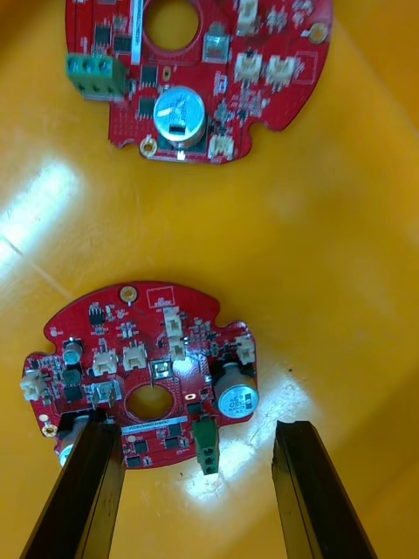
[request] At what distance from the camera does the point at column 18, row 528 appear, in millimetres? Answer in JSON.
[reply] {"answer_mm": 157}
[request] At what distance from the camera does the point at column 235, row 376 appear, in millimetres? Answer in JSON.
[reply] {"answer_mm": 130}
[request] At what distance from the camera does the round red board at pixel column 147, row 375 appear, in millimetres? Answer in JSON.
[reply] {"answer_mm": 137}
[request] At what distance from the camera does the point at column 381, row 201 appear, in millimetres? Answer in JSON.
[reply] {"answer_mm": 145}
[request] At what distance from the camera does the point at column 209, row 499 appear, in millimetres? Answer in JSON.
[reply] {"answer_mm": 165}
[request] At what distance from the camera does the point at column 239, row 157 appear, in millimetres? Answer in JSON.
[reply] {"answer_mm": 122}
